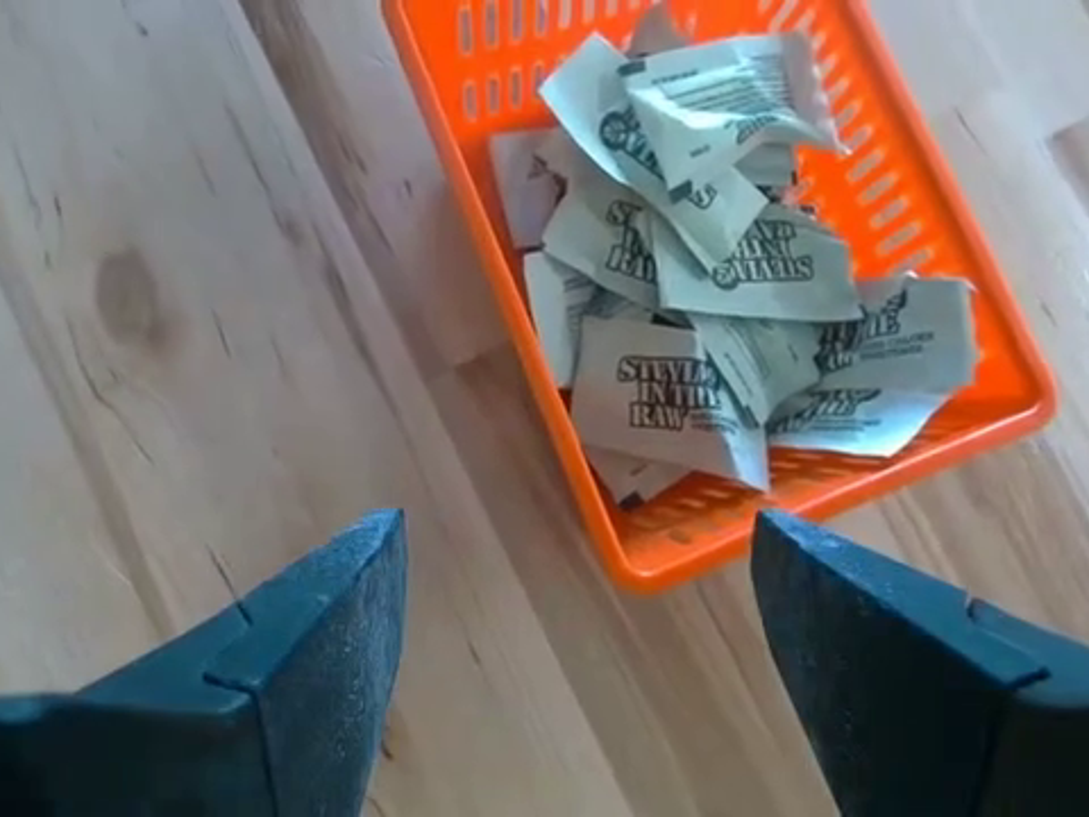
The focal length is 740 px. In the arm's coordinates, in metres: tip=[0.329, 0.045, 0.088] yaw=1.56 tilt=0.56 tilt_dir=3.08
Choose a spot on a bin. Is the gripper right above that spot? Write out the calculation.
Bin: at (963, 373)
Where the gripper would land: (544, 549)
Offset right in the image ≈ 0.094 m
Offset up in the image ≈ 0.039 m
Image right, in the arm's axes = (cos(yaw), sin(yaw)) = (cos(1.56), sin(1.56)) = (0.011, 1.000)
Image up, in the arm's axes = (-sin(yaw), cos(yaw)) = (-1.000, 0.011)
Move = offset right · image right + offset up · image up = 0.094 · (0.011, 1.000) + 0.039 · (-1.000, 0.011) = (-0.038, 0.094) m
Target = tip + move = (0.329, 0.045) + (-0.038, 0.094) = (0.291, 0.139) m
Length of the move = √((-0.038)² + 0.094²) = 0.101 m
Lined up (within 0.02 m)? 0.101 ≥ 0.02, so no
